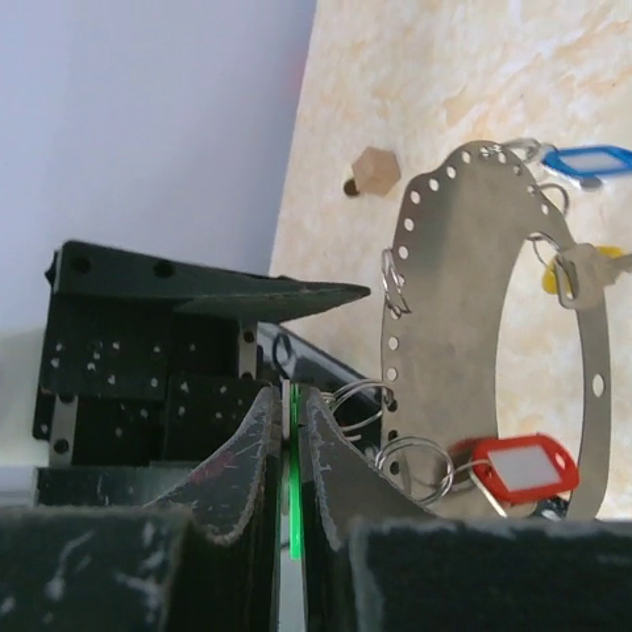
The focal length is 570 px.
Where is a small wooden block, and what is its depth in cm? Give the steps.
Location: (377, 174)
Opposite edges: (353, 171), (399, 171)
Apparent span = 399 - 353 = 46 px
Real span ≈ 4.2 cm
Distance = focal length · real span / apparent span = 570 · 4.2 / 46 = 52.0 cm
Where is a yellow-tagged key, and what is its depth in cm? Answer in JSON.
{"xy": [610, 250], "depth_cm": 32.1}
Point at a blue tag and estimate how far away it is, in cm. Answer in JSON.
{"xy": [598, 161], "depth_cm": 33.4}
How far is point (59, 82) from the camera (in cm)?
66.1
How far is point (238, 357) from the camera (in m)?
0.257
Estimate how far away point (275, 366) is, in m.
0.641
